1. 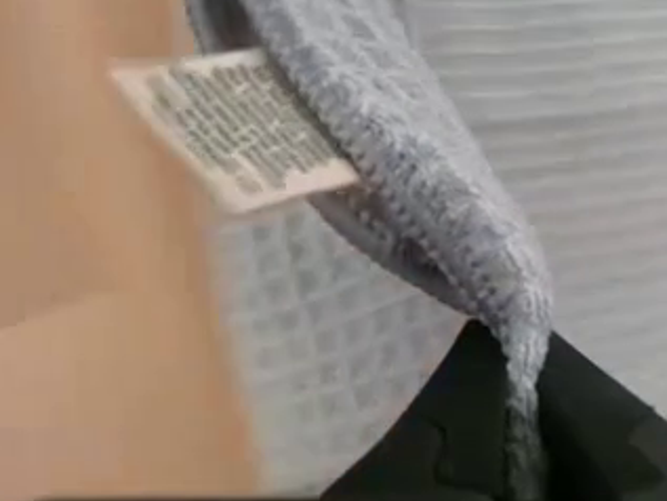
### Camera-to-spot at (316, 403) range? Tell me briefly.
Somewhere near 18.0 centimeters.

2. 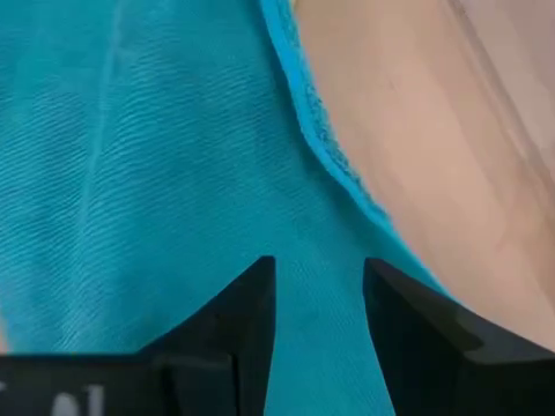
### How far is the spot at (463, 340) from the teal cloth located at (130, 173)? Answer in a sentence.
My estimate is 12.3 centimeters.

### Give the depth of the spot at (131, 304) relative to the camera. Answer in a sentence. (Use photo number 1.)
Its depth is about 18.3 centimeters.

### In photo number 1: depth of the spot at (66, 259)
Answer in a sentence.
I'd say 18.4 centimeters.

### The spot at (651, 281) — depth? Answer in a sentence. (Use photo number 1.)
It's roughly 18.6 centimeters from the lens.

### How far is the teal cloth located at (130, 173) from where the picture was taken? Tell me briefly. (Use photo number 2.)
About 14.2 centimeters from the camera.

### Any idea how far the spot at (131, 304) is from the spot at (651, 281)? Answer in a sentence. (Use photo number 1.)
That's roughly 14.1 centimeters.

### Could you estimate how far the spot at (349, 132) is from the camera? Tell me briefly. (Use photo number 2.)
15.9 centimeters, roughly.

